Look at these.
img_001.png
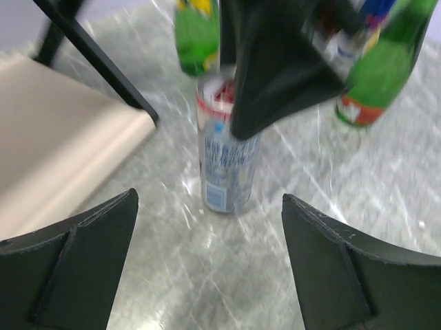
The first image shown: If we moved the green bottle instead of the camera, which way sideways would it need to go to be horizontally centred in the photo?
left
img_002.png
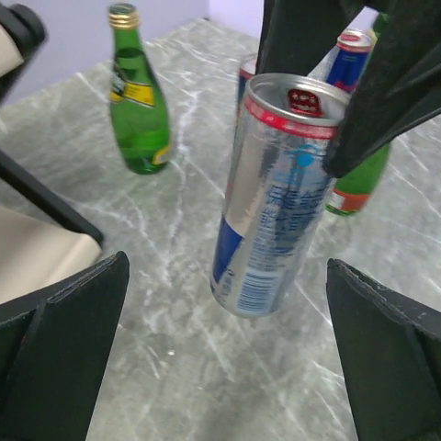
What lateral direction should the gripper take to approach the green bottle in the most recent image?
left
